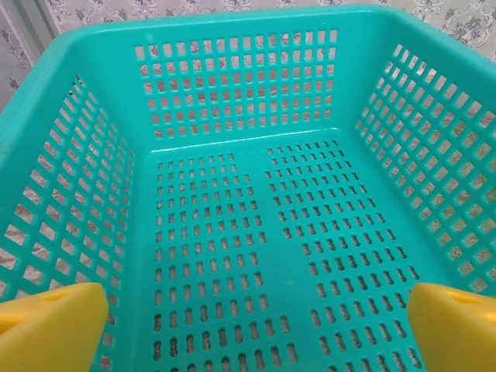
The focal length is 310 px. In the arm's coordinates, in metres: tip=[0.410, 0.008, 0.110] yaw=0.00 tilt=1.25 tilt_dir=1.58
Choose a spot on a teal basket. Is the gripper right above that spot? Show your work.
Teal basket: pixel (257, 174)
Going straight down, the gripper lands: below the image
Gap right in the image ≈ 0.000 m
Gap up in the image ≈ 0.158 m
Image right, in the arm's axes = (cos(yaw), sin(yaw)) = (cos(0.00), sin(0.00)) = (1.000, 0.000)
Image up, in the arm's axes = (-sin(yaw), cos(yaw)) = (0.000, 1.000)
Move = gap right × image right + gap up × image up = 0.000 × (1.000, 0.000) + 0.158 × (0.000, 1.000) = (0.000, 0.158) m
Target = tip + move = (0.410, 0.008) + (0.000, 0.158) = (0.410, 0.166) m
Distance to move = √(0.000² + 0.158²) = 0.158 m
Lined up (within 0.02 m)? 0.158 ≥ 0.02, so no
